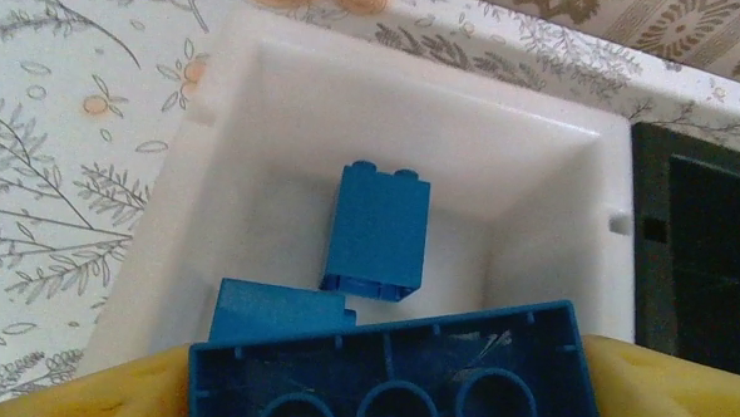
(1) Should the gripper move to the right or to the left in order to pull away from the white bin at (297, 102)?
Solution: right
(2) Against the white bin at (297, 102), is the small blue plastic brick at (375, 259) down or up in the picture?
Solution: down
